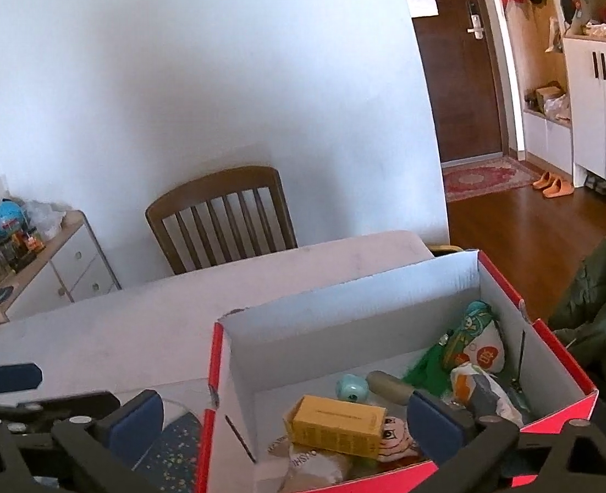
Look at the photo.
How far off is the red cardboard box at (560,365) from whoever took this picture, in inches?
Estimated at 9.8 inches.
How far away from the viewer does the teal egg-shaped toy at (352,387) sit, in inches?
Roughly 13.6 inches.
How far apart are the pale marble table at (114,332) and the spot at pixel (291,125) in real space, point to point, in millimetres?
approx 895 millimetres
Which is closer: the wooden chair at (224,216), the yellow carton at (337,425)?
The yellow carton, it seems.
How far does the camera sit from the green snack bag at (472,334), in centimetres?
About 35.7 centimetres.
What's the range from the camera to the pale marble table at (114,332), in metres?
I'd say 0.645 metres.
